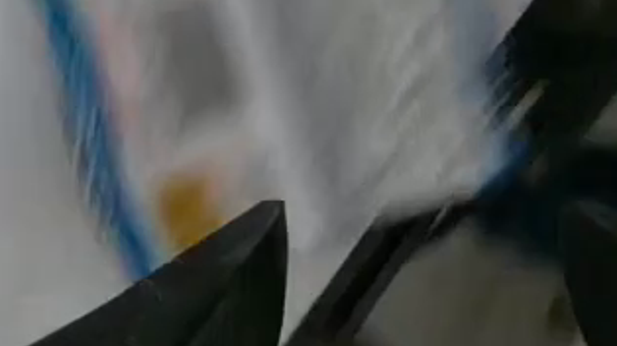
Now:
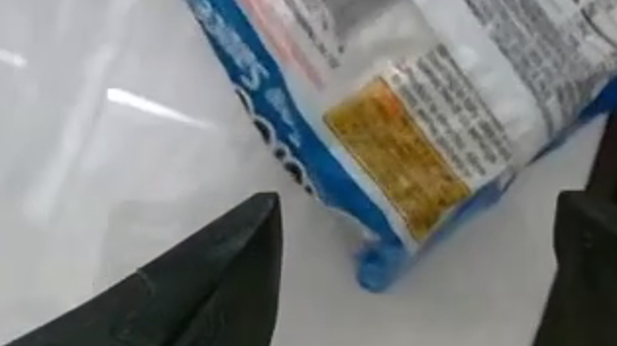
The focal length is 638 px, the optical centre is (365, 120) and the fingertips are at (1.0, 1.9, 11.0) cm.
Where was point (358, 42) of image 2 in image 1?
[196, 133]
